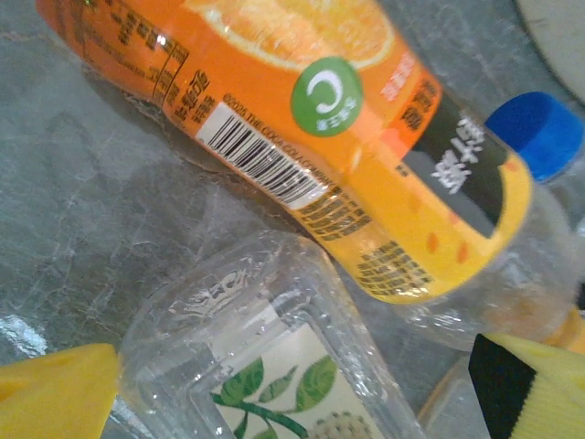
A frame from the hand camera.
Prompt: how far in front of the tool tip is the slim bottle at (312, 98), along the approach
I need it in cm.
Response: 1 cm

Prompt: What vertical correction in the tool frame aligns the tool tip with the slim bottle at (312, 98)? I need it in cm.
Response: up: 6 cm

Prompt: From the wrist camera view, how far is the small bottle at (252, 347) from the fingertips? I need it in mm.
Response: 20 mm

